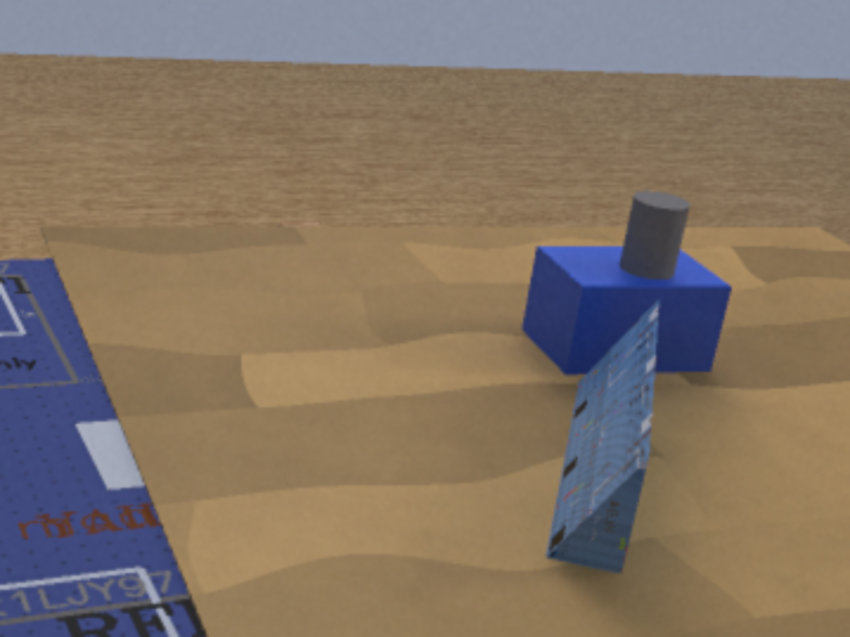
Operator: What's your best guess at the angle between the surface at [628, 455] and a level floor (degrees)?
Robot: around 60 degrees
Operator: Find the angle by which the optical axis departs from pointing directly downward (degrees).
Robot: around 68 degrees
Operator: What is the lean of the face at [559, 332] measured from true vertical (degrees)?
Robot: around 0 degrees
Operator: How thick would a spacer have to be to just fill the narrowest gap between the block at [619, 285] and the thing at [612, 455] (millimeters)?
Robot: around 7 mm
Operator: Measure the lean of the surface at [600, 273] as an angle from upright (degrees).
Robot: around 90 degrees
